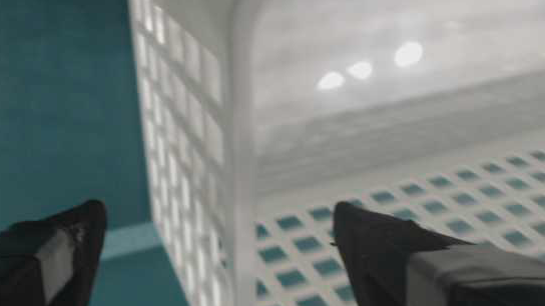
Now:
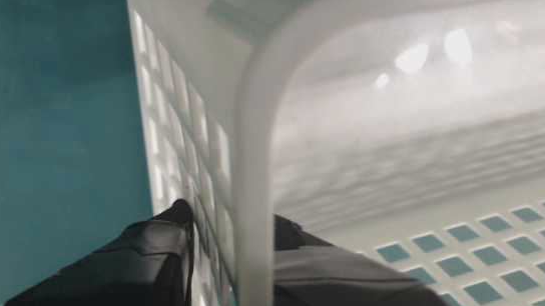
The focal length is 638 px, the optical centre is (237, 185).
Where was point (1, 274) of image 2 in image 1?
hidden
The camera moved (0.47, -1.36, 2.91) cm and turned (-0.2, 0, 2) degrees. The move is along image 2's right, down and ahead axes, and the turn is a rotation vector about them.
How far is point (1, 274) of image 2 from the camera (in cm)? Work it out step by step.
Match in image 1: hidden, so can't triangulate
Depth by eye ≈ 22.2 cm
